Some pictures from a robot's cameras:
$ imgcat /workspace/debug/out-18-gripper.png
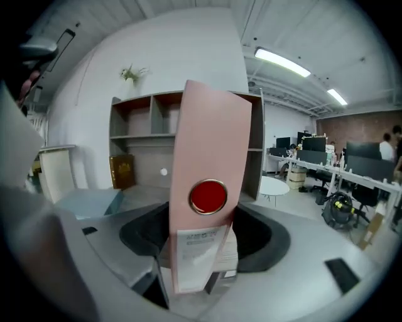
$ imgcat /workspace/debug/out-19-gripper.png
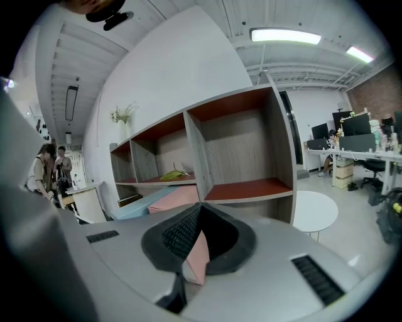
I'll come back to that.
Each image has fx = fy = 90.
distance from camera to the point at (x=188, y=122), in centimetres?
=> 25.5 centimetres
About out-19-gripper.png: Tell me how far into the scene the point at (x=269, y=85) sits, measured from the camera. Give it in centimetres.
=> 17.8 centimetres
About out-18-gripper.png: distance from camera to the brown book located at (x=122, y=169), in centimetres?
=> 47.4 centimetres
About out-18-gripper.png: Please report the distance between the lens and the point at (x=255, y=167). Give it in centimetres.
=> 47.1 centimetres
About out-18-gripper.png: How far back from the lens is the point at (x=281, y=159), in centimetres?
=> 227.8 centimetres
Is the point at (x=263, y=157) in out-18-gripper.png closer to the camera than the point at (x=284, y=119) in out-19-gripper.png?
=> no
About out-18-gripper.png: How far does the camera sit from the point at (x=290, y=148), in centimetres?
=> 209.5 centimetres
